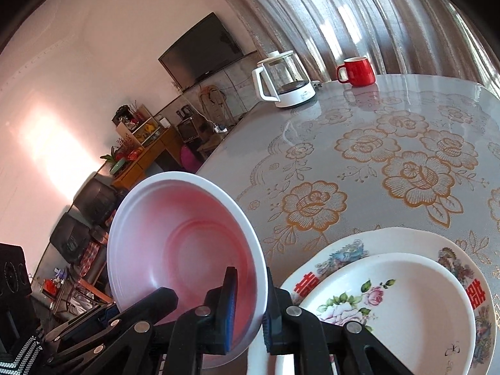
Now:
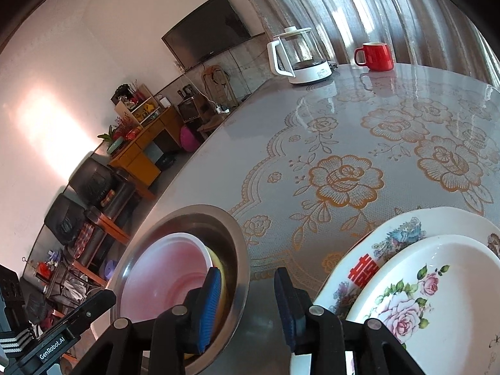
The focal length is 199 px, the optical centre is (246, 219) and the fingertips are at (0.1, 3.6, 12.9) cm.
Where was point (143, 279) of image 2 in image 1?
[142, 291]
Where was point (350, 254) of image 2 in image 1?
[296, 272]
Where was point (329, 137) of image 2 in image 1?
[304, 164]
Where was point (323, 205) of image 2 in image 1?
[291, 229]
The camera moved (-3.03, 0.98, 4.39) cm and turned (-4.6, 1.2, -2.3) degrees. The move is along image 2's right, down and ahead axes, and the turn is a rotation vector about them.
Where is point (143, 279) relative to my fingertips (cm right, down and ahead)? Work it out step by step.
Same point in image 1: (142, 291)
Lens distortion: too large to triangulate
Depth by eye ≈ 18.6 cm
Right of the camera ≈ -11.1 cm
Down from the camera ≈ 6.4 cm
From the fingertips = (right, down, depth) - fingertips = (-11.1, 6.4, 18.6) - (0.1, 3.6, 12.9) = (-11.2, 2.8, 5.7) cm
Would closing now pinch that exact spot? no
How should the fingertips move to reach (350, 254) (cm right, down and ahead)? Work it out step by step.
Same point in image 1: (296, 272)
Lens distortion: too large to triangulate
Depth by eye ≈ 11.1 cm
Right of the camera ≈ 6.6 cm
Down from the camera ≈ 2.2 cm
From the fingertips = (right, down, depth) - fingertips = (6.6, 2.2, 11.1) - (0.1, 3.6, 12.9) = (6.5, -1.4, -1.8) cm
Would closing now pinch that exact spot? no
